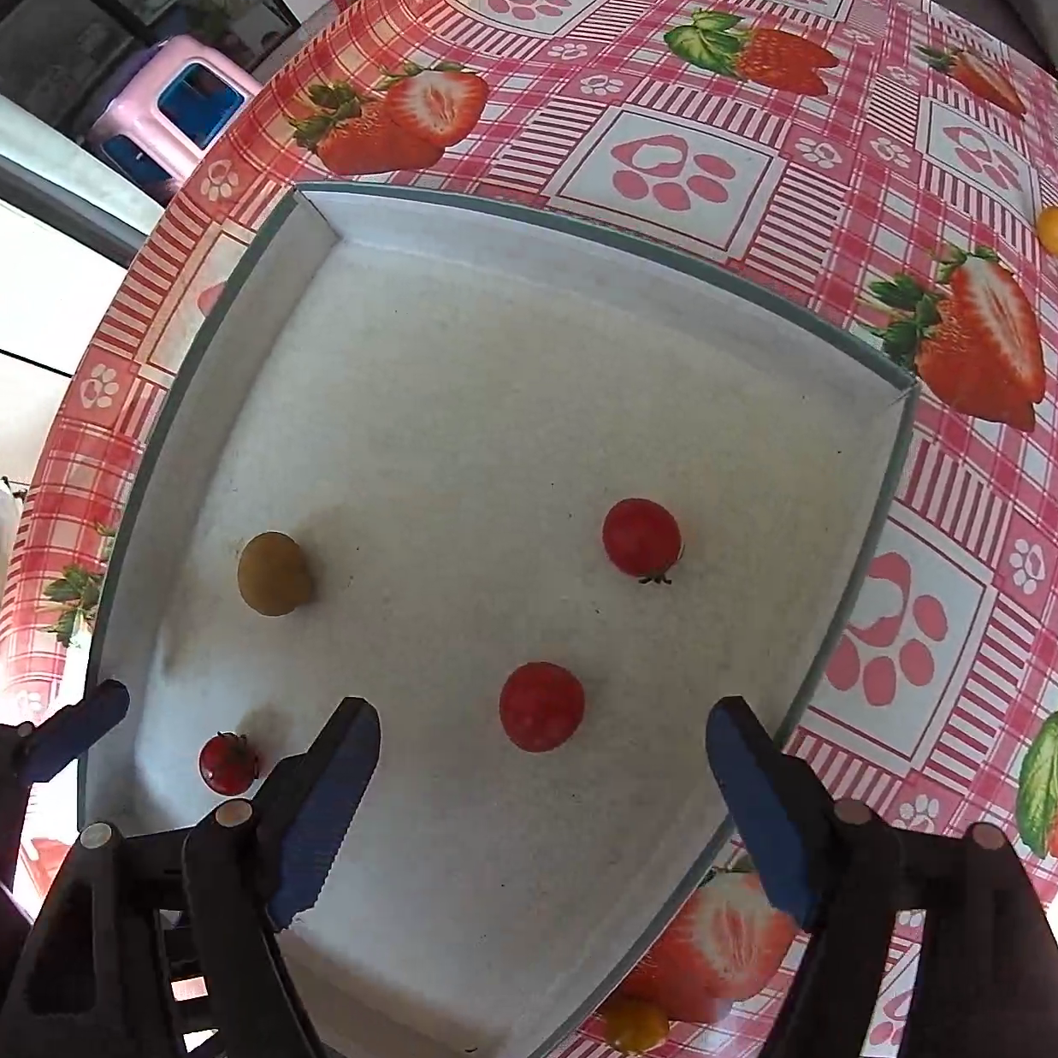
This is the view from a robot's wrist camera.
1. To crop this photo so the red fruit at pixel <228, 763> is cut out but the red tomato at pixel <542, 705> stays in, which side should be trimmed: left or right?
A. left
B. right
A
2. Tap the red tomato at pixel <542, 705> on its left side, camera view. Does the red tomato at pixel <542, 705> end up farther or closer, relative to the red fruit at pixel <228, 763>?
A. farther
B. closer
A
